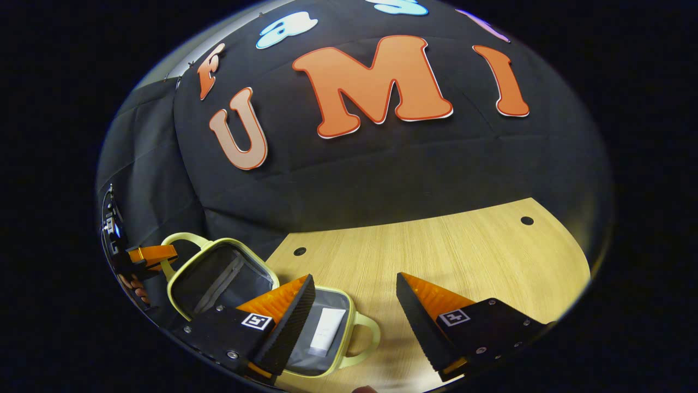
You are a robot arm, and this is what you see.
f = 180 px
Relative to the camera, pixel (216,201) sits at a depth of 0.63 metres.
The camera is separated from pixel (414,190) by 0.51 metres.
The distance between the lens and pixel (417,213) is 0.57 metres.
